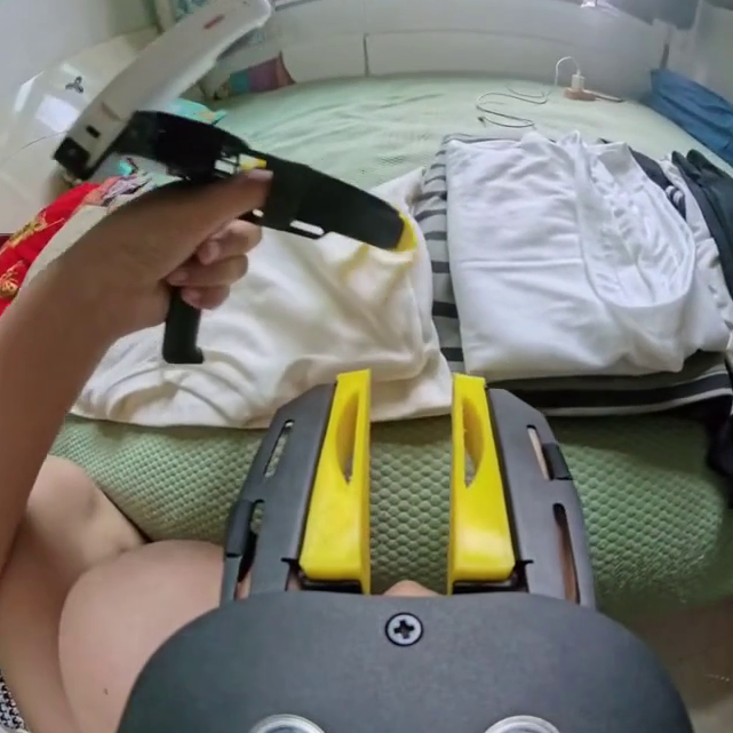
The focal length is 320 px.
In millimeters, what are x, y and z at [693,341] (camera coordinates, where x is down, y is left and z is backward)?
(-19, -190, -124)

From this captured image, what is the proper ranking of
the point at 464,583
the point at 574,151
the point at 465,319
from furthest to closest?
the point at 574,151 > the point at 465,319 > the point at 464,583

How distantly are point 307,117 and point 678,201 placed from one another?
805 mm

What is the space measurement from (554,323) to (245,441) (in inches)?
8.73

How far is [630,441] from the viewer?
15.2 centimetres

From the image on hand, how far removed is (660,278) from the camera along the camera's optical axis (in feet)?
0.478

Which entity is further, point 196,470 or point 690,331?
point 196,470

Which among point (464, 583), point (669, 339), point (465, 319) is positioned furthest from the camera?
point (465, 319)

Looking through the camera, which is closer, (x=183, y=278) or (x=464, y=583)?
(x=464, y=583)

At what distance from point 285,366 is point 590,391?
0.213 m

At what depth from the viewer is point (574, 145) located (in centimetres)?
23.5

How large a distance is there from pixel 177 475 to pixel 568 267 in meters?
0.332

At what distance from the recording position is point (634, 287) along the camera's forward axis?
15.7 cm

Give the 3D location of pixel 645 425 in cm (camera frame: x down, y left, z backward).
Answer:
(3.7, -18.0, -15.4)

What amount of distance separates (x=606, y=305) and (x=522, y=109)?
2.460 ft

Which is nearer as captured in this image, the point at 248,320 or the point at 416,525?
the point at 416,525

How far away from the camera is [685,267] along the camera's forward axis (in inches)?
4.88

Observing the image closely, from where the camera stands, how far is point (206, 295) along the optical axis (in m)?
0.171

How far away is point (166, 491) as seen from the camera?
8.78 inches

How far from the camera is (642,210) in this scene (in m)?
0.182

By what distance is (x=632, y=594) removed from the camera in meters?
0.125

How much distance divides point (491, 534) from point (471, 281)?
7.08 inches

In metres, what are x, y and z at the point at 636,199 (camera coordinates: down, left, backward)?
(-0.156, -0.232, -0.196)
